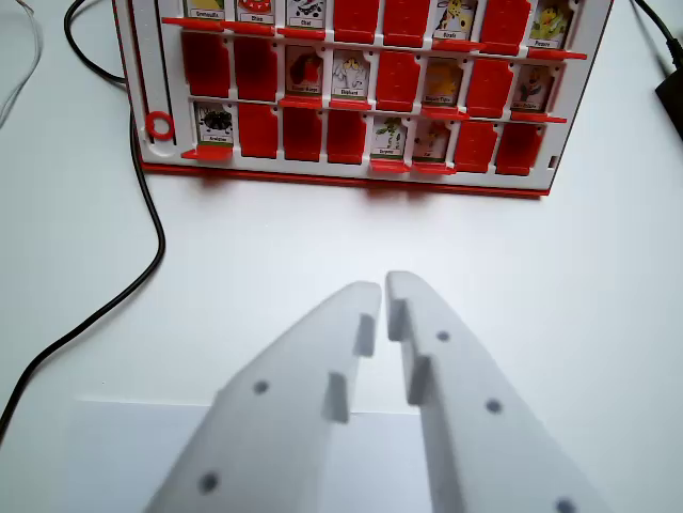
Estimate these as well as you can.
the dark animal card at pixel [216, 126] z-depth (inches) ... 10.4
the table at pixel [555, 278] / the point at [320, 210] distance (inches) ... 7.0
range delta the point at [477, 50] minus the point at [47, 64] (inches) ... -2.8
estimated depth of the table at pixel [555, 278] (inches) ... 10.5
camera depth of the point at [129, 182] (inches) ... 10.8
